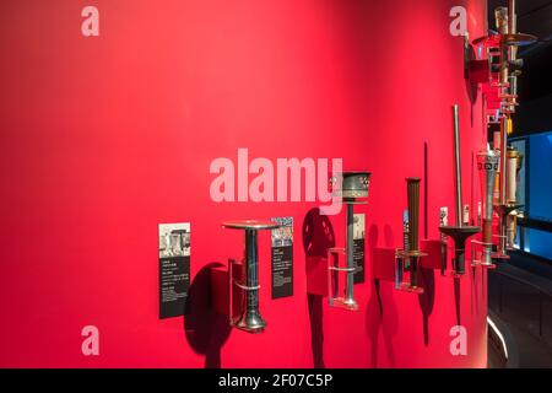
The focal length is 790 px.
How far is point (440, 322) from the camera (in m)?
3.404
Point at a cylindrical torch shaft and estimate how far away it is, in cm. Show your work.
Position in the image: (458, 167)
Edges: (455, 105), (460, 225)
Apparent size = sqrt((460 - 455)^2 + (225 - 105)^2) = 120 px
True size ≈ 48.5 cm
Depth = focal length * true size / apparent size = 790 * 48.5 / 120 = 319.3 cm
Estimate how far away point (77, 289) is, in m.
2.197
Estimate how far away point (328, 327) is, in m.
2.769
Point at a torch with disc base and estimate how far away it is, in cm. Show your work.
Position in the image: (459, 227)
Edges: (455, 105), (460, 275)
Apparent size = sqrt((460 - 455)^2 + (275 - 105)^2) = 170 px
True size ≈ 64.9 cm
Depth = focal length * true size / apparent size = 790 * 64.9 / 170 = 301.6 cm
